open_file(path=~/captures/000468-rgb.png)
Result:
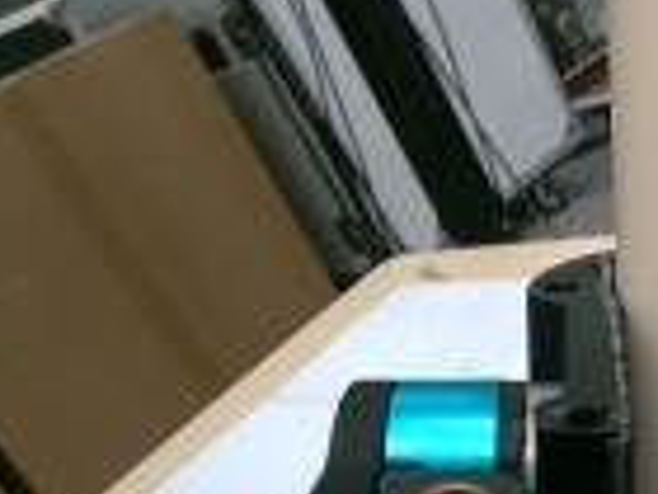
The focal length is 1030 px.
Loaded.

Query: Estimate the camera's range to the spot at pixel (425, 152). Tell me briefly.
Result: 1.60 m from the camera.
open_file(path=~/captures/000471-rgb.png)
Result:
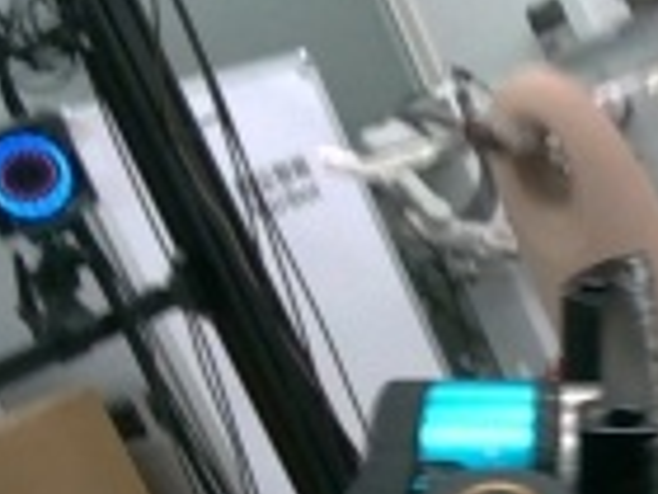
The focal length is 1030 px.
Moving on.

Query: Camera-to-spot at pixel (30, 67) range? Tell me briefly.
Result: About 1.49 m from the camera.
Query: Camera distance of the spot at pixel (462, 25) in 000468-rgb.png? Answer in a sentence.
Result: It's roughly 2.46 m from the lens.
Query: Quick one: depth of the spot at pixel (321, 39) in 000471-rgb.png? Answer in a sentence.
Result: The spot at pixel (321, 39) in 000471-rgb.png sits about 3.58 m away.
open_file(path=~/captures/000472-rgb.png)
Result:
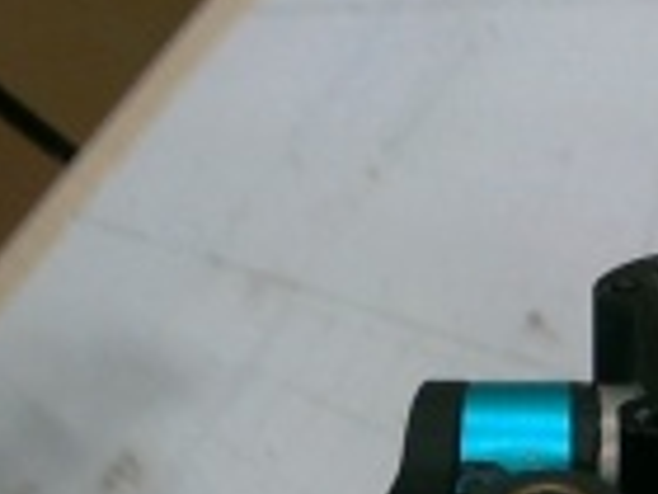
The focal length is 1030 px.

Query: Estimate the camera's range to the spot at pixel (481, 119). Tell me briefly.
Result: Close to 0.33 m.
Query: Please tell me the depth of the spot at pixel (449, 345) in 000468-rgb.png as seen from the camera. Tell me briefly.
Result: Looks like 0.62 m.
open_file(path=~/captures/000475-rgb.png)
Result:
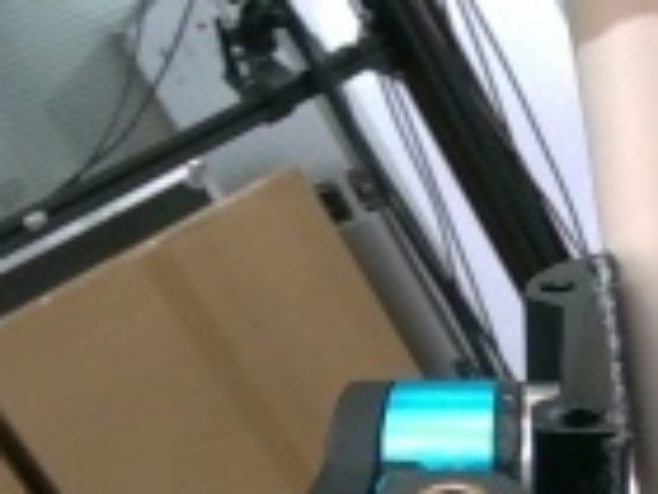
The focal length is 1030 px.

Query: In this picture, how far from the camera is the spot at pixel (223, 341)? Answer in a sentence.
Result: It's roughly 2.08 m from the lens.
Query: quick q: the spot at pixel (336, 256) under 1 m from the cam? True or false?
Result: false
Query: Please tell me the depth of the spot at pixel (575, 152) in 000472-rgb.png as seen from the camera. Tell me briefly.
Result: About 0.28 m.
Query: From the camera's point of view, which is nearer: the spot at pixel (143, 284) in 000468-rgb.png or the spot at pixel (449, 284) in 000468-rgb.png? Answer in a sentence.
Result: The closer one is the spot at pixel (449, 284) in 000468-rgb.png.
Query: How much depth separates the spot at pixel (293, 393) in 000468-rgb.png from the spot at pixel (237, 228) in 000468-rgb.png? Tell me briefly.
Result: Roughly 1.52 m.
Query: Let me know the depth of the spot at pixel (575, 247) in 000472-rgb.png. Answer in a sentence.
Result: It's roughly 0.26 m from the lens.
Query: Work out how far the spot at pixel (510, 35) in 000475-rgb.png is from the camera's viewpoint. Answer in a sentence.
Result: It's 2.39 m away.
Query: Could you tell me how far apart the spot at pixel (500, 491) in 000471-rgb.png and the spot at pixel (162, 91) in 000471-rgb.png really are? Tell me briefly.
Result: 1.53 m or so.
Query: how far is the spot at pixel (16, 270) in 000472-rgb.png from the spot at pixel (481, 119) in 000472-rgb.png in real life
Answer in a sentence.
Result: It comes to 0.29 m.
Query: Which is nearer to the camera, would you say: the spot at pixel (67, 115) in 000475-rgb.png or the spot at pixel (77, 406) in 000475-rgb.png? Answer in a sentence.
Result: The spot at pixel (77, 406) in 000475-rgb.png sits closer.
